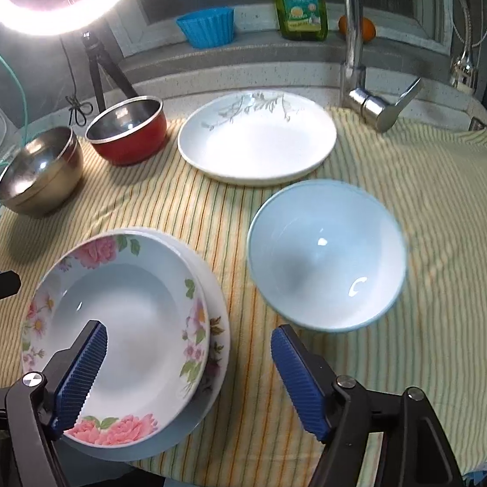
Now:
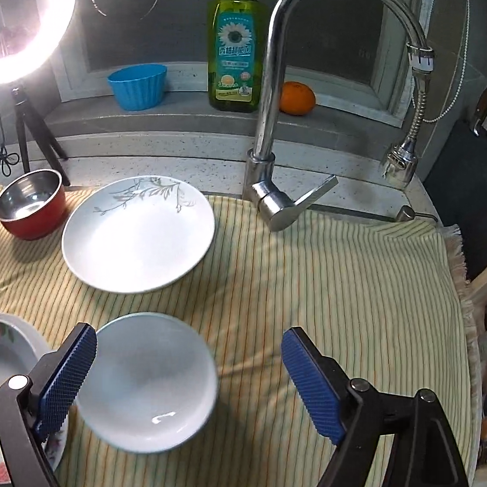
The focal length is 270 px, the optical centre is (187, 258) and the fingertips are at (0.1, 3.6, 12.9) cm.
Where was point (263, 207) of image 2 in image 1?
[365, 110]
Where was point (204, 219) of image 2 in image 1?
[321, 118]
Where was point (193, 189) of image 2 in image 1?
[297, 98]
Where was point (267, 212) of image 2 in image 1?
[371, 114]
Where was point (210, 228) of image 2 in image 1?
[330, 123]
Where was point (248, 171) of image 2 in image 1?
[344, 80]
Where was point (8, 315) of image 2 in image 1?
[125, 229]
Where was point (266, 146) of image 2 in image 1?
[357, 56]
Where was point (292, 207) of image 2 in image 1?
[393, 107]
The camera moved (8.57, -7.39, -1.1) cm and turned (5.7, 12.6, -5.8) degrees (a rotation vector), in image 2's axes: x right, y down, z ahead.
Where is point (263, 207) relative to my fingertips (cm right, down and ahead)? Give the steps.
In image 1: (365, 110)
Lens distortion: too large to triangulate
Depth ≈ 30.6 cm
Right of the camera ≈ 9.0 cm
Down from the camera ≈ -6.0 cm
Offset = (right, down, depth) − fingertips = (9.0, -6.0, 30.6) − (0.1, 3.6, 12.9) = (8.9, -9.6, 17.7) cm
If I closed now, would that point be between the fingertips? no
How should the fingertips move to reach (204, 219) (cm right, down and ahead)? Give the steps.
In image 1: (321, 118)
Lens distortion: too large to triangulate
Depth ≈ 30.9 cm
Right of the camera = (x − centre x) × depth ÷ focal length = (204 − 187) × 30.9 ÷ 270 = 1.9 cm
Down from the camera = (y − centre y) × depth ÷ focal length = (219 − 258) × 30.9 ÷ 270 = -4.5 cm
Offset = (right, down, depth) − fingertips = (1.9, -4.5, 30.9) − (0.1, 3.6, 12.9) = (1.8, -8.1, 18.0) cm
If I closed now, would that point be between the fingertips? no
